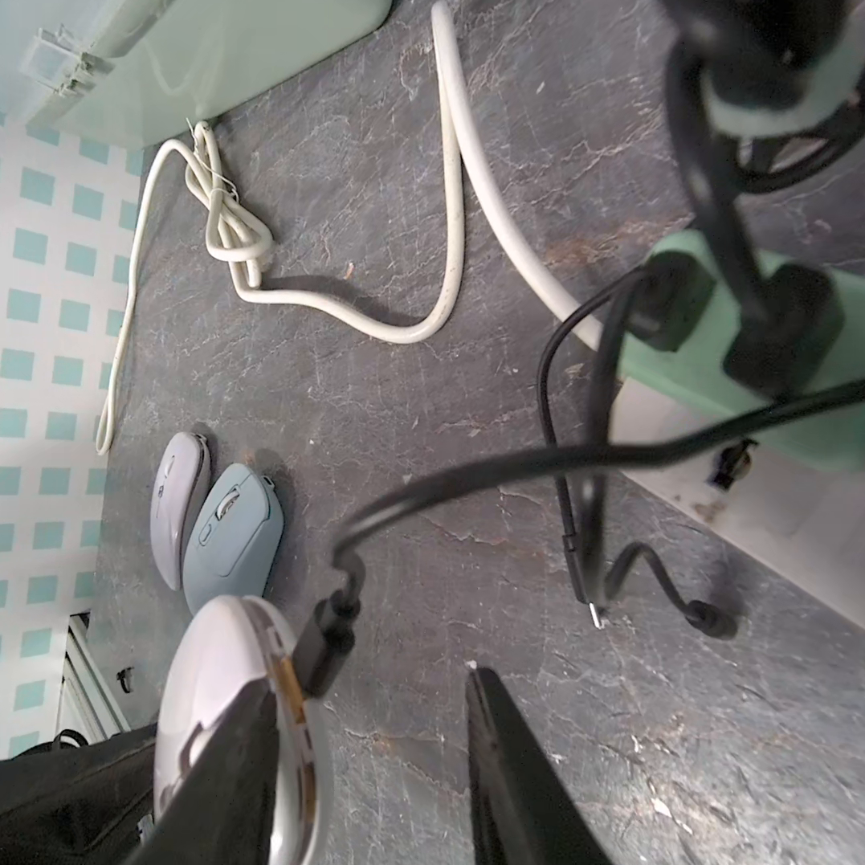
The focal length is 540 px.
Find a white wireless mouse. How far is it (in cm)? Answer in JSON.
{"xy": [183, 471], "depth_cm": 39.0}
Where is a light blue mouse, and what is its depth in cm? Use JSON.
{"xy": [237, 532], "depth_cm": 31.0}
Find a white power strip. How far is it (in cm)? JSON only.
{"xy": [837, 532], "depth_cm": 11.3}
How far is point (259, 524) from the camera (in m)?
0.31
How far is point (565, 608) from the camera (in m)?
0.19
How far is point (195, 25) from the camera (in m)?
0.28
